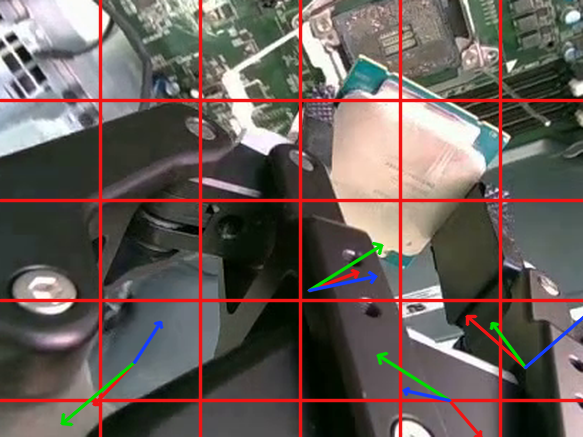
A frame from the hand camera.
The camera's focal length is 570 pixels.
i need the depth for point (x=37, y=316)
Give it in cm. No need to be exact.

6

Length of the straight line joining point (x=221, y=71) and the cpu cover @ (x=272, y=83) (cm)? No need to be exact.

3

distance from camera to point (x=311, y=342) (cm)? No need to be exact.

8

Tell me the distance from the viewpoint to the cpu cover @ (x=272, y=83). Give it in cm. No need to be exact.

34

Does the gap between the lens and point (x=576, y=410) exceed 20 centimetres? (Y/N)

N

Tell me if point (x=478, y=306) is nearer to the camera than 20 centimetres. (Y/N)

Y

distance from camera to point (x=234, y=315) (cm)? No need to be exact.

10

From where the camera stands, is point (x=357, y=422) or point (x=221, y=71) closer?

point (x=357, y=422)

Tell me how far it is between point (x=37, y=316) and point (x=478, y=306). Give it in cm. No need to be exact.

10

